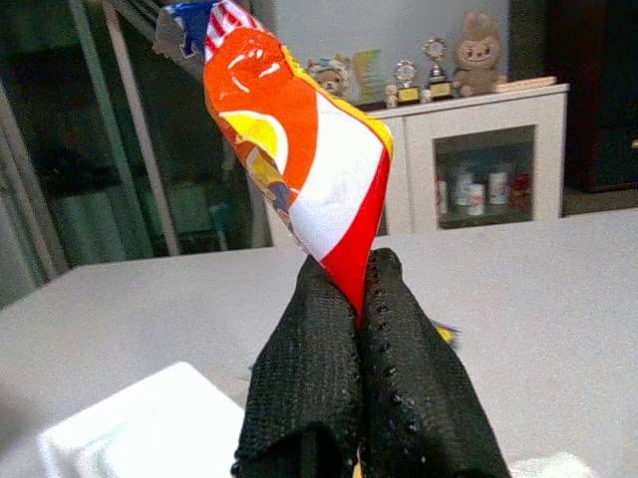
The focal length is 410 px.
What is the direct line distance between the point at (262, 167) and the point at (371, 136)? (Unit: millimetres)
24 mm

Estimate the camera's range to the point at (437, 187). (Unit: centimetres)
96.1 cm

